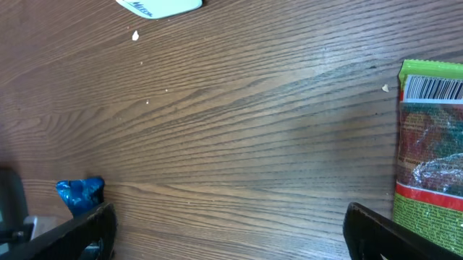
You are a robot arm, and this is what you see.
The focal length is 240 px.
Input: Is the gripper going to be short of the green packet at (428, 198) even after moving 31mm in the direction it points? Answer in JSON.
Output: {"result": true}
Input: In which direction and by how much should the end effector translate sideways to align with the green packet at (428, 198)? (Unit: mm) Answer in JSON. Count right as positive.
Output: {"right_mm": 153}
